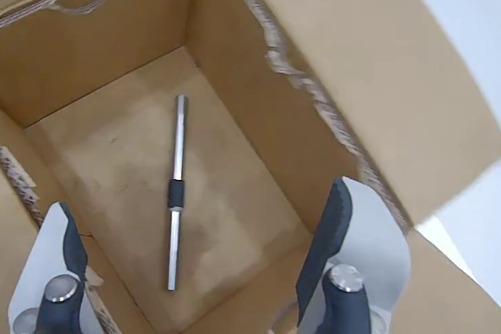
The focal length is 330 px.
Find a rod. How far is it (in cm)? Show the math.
Position in the image: (175, 187)
Edges: (174, 290), (178, 95)
Size in pixels = √((178 − 174)² + (290 − 95)²) = 195 px
Real size ≈ 22.2 cm
Distance from the camera = focal length × real size ÷ size in pixels = 330 × 22.2 ÷ 195 = 37.6 cm
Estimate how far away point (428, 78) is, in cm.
27.1
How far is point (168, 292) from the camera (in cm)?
36.8
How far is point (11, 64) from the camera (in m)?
0.271
